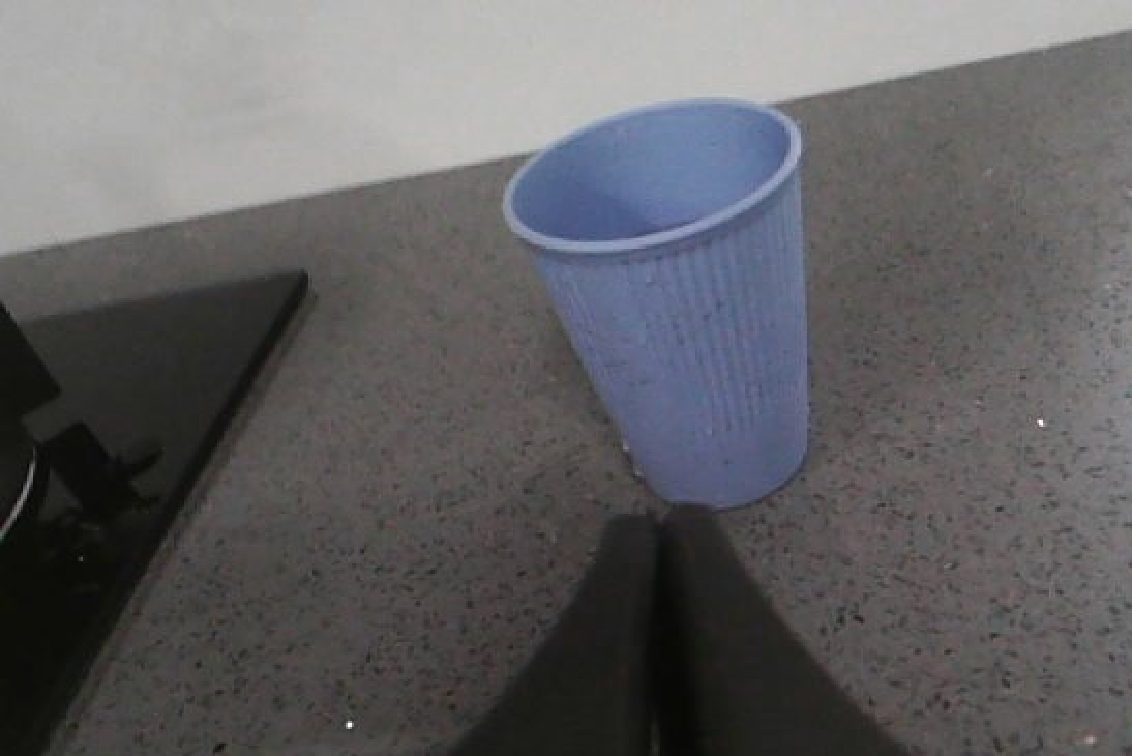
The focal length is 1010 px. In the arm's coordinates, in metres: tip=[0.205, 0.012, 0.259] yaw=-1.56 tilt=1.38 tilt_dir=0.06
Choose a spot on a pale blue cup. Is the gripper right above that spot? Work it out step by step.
Pale blue cup: pixel (673, 301)
Going straight down, the gripper lands: below the picture
Offset right in the picture: about -0.009 m
Offset up in the picture: about 0.131 m
Picture right, in the arm's axes = (cos(yaw), sin(yaw)) = (cos(-1.56), sin(-1.56)) = (0.011, -1.000)
Picture up, in the arm's axes = (-sin(yaw), cos(yaw)) = (1.000, 0.011)
Move = offset right * picture right + offset up * picture up = -0.009 * (0.011, -1.000) + 0.131 * (1.000, 0.011) = (0.131, 0.010) m
Target = tip + move = (0.205, 0.012) + (0.131, 0.010) = (0.336, 0.022) m
Length of the move = sqrt(0.131^2 + 0.010^2) = 0.131 m
Lined up (within 0.02 m)? 0.131 >= 0.02, so no
